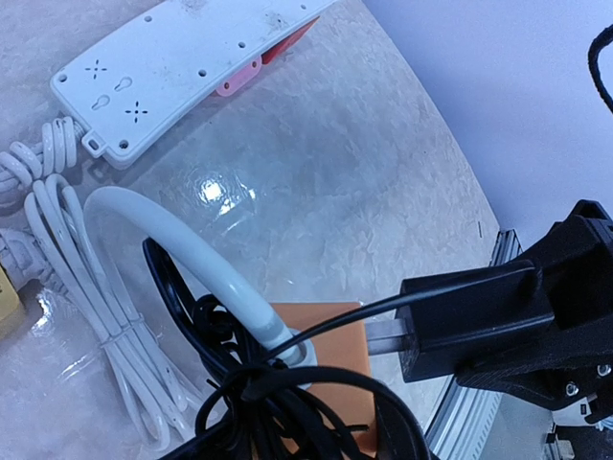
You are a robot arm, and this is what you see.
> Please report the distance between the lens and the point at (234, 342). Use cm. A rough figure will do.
It's roughly 8 cm from the lens.
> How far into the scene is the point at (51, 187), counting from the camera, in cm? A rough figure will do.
15 cm, roughly.
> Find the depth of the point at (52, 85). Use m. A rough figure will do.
Close to 0.15 m.
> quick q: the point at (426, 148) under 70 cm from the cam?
Yes
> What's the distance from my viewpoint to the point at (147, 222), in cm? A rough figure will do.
The camera is 7 cm from the point at (147, 222).
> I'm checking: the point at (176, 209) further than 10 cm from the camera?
Yes
